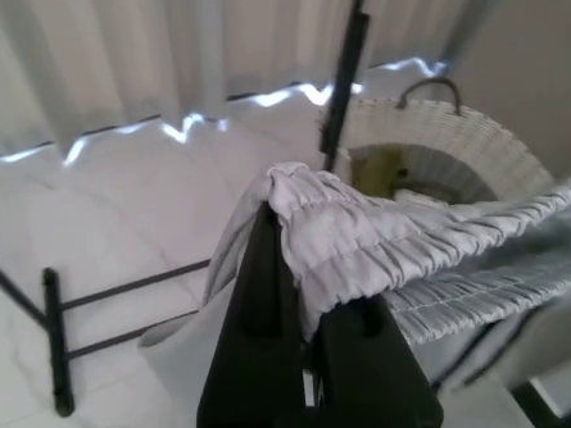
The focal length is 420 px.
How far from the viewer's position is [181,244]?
1.24m

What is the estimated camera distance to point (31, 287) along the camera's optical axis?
1106 mm

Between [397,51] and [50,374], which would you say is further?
[397,51]

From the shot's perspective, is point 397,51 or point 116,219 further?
point 397,51

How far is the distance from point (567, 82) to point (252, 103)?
1.04 m

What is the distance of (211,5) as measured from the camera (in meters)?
1.23

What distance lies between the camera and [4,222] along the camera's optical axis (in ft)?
4.00

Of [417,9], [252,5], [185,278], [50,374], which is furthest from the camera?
[417,9]

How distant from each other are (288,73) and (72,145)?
854 mm

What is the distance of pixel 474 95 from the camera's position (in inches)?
61.94

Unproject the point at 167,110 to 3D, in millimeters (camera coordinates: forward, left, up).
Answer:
(1464, 424, 370)

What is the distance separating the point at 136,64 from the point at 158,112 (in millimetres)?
212

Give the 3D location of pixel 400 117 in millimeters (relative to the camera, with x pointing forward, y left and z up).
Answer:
(1034, -280, 236)

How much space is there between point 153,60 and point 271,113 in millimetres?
494

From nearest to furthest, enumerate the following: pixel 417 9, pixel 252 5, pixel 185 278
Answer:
1. pixel 185 278
2. pixel 252 5
3. pixel 417 9

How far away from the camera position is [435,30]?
1832 mm

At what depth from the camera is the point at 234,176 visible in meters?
1.43

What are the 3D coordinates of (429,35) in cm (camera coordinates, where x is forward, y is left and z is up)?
(184.1, -62.0, 77.6)

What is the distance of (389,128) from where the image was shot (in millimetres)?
1066

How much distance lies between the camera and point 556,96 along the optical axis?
1334 millimetres

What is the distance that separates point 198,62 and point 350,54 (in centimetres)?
82.6

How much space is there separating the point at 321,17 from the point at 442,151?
0.72 meters

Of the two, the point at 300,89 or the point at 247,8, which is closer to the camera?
the point at 247,8
